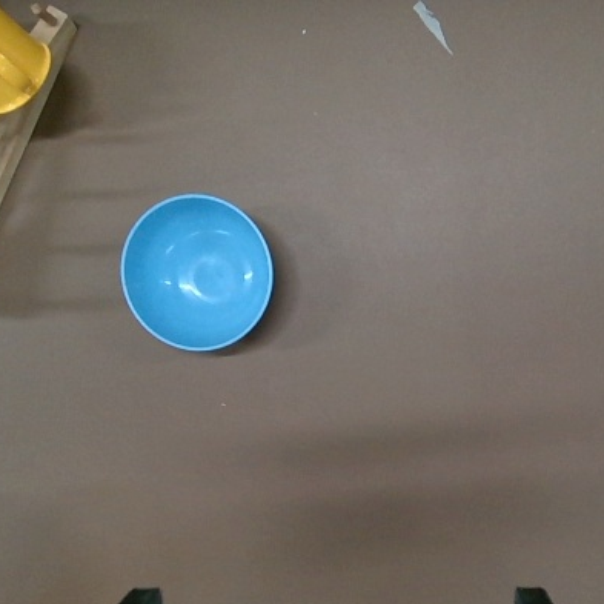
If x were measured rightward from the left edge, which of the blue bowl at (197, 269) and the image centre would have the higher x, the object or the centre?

The centre

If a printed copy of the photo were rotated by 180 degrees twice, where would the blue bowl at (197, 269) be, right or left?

Left

